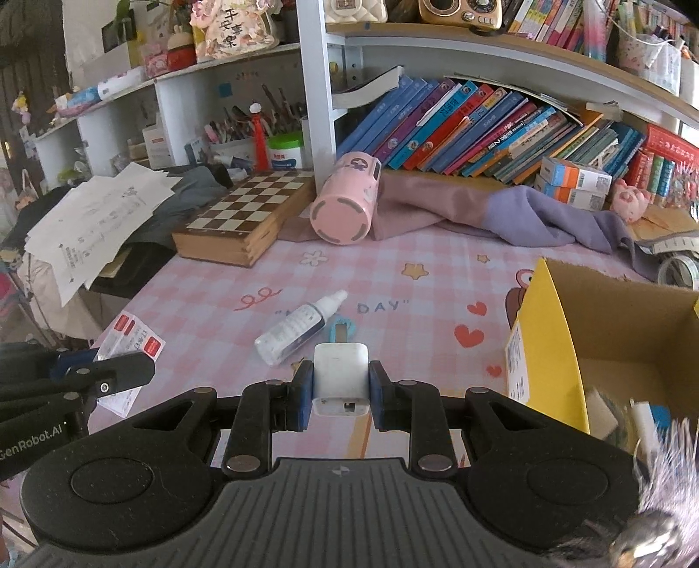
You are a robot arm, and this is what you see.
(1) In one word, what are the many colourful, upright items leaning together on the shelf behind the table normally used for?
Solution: Reading
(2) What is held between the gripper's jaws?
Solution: The gripper is holding a small white block that looks like a power adapter.
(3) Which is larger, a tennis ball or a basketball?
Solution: A basketball is larger than a tennis ball.
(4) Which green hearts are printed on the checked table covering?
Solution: None; the hearts are red.
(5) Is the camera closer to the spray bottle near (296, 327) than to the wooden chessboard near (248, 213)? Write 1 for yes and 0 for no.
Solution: 1
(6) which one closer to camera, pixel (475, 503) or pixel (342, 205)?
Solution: pixel (475, 503)
